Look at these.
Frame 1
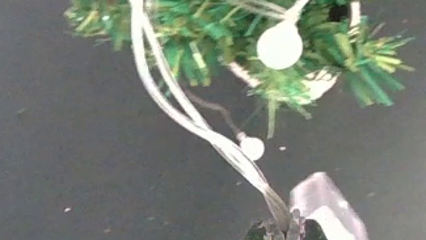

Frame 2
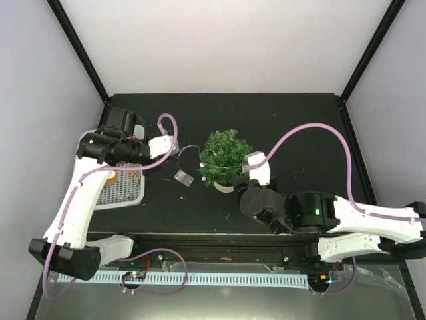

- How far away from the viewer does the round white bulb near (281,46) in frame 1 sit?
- 8 in
